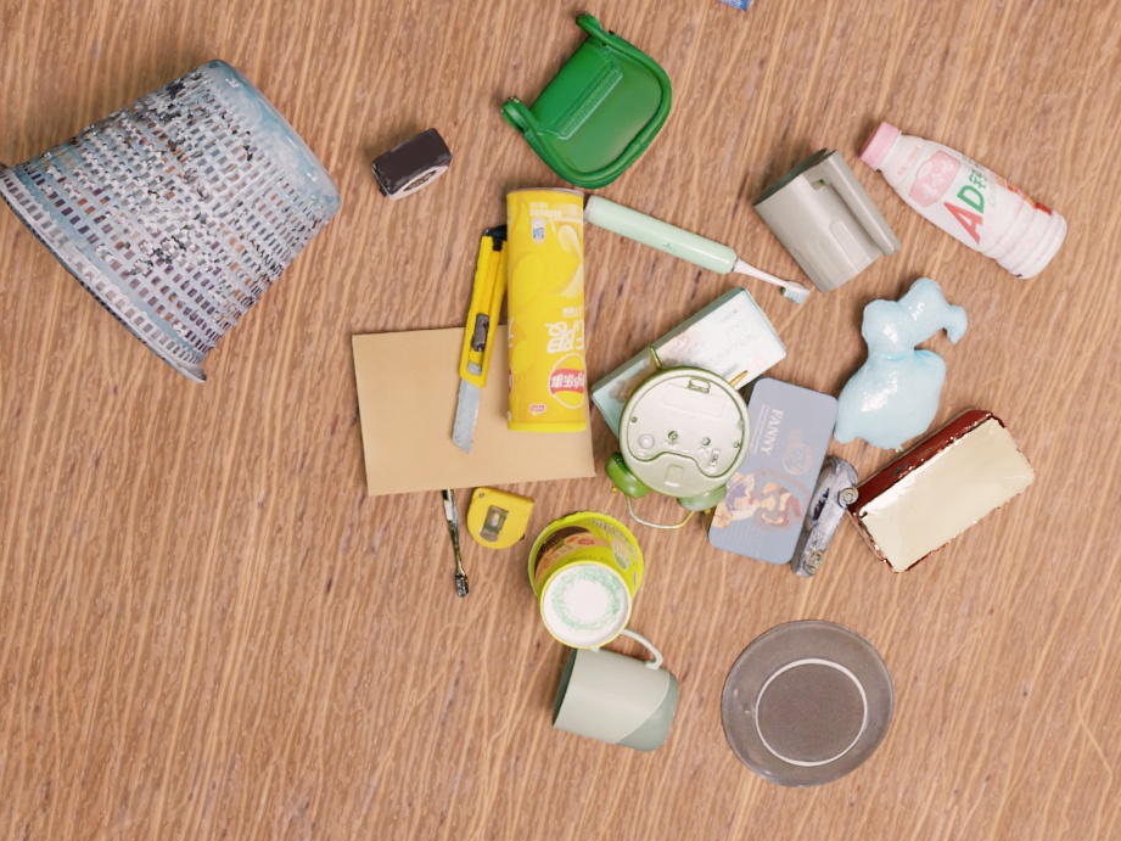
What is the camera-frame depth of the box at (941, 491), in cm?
106.8
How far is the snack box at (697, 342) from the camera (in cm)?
103.8
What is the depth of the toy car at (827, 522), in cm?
107.3
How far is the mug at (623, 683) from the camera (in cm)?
107.0
